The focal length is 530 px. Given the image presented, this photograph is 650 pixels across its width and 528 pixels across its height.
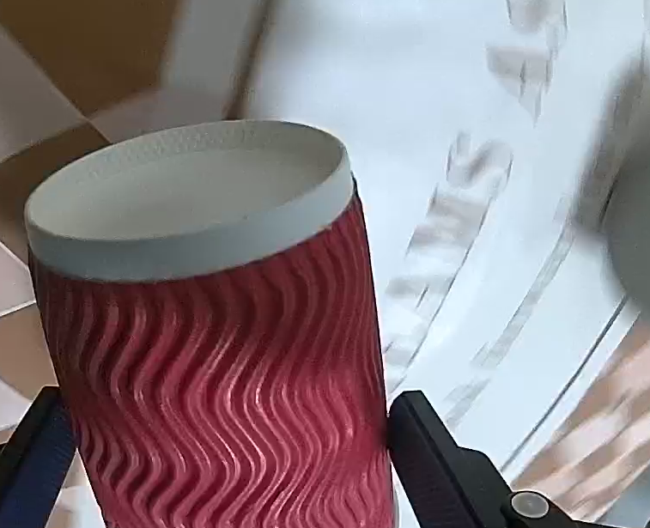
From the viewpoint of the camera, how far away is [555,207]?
18.7cm

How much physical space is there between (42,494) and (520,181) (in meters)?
0.17

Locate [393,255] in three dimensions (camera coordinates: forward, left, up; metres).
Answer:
(0.175, -0.023, 0.003)

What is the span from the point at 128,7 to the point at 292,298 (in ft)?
0.28

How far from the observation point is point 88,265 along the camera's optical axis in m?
0.07

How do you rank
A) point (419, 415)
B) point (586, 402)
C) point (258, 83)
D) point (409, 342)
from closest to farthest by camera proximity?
point (419, 415), point (258, 83), point (409, 342), point (586, 402)

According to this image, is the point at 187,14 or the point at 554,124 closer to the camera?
the point at 187,14

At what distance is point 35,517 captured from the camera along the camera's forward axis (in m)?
0.08

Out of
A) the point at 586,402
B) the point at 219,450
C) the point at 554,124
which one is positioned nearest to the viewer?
the point at 219,450

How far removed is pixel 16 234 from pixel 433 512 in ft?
0.42

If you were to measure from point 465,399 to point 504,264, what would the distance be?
7.2cm

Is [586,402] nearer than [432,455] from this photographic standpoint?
No

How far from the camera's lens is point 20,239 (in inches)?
5.23

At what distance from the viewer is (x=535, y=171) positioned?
0.17 metres

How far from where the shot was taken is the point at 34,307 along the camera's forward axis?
145 millimetres

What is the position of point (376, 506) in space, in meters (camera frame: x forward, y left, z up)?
(0.105, -0.013, -0.051)

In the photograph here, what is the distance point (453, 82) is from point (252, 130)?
0.07 metres

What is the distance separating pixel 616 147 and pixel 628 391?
181mm

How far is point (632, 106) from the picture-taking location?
17.5 cm

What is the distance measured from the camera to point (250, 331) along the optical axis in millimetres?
77

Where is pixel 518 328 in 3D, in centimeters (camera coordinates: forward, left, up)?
(21.7, -8.4, -2.7)

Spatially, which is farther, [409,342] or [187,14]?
[409,342]

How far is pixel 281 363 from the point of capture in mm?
81
